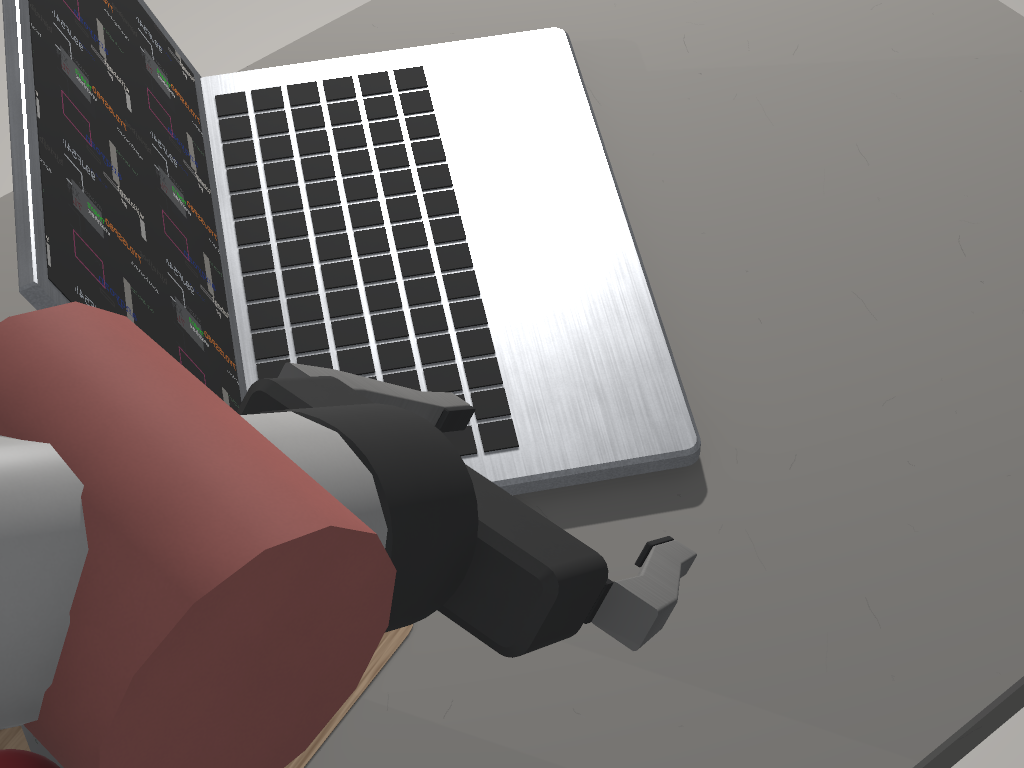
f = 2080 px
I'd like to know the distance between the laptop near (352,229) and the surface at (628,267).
approximately 138 mm
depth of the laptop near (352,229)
approximately 1032 mm
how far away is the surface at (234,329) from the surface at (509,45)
approximately 243 mm
